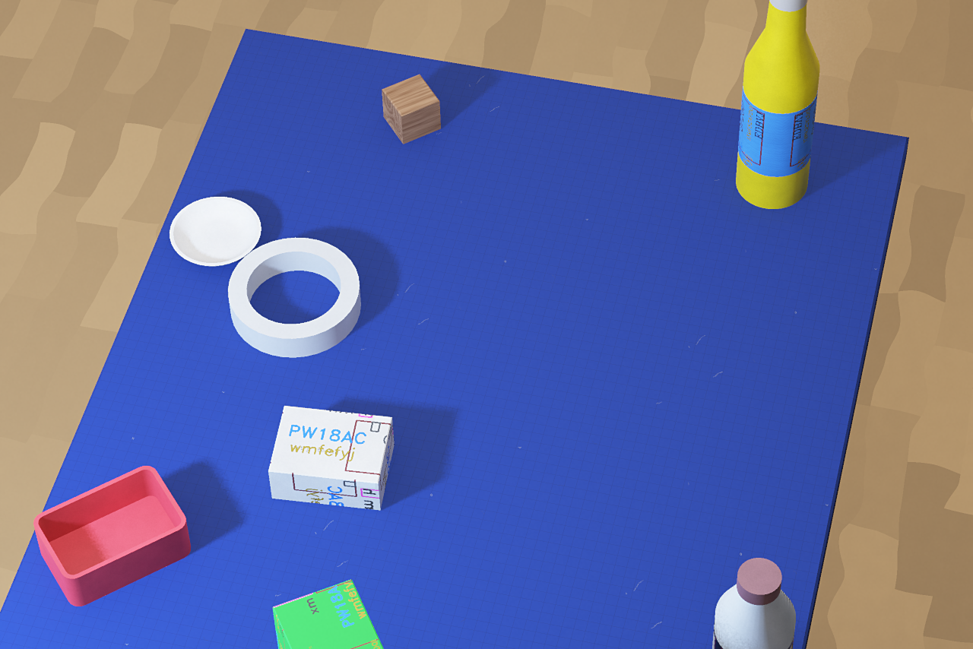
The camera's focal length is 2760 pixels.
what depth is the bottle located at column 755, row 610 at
6.2 feet
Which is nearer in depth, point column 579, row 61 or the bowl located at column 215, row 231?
the bowl located at column 215, row 231
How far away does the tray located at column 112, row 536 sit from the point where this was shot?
6.9 feet
